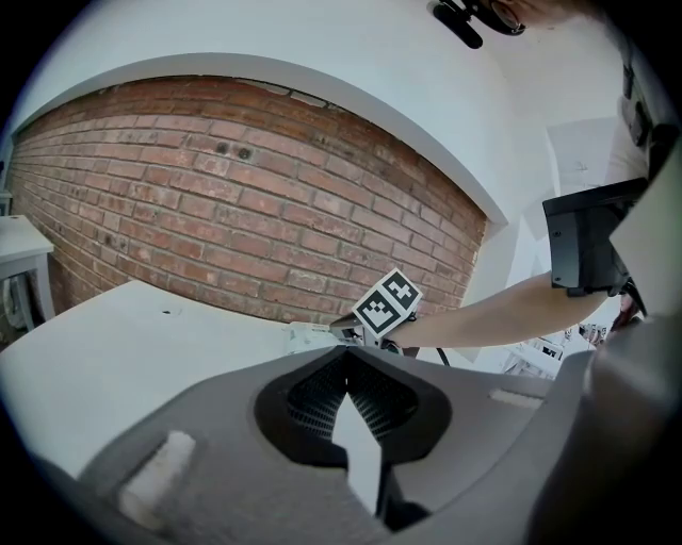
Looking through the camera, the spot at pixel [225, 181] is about 0.331 m away.
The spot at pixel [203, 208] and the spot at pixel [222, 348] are 0.349 m apart.
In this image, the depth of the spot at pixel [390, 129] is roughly 0.362 m.
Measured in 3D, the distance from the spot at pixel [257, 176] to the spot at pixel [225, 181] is 0.087 m.
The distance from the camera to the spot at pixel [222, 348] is 0.255 m.
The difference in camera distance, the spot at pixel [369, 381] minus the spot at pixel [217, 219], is -0.266 m.
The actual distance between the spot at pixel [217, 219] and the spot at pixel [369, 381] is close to 0.471 m.
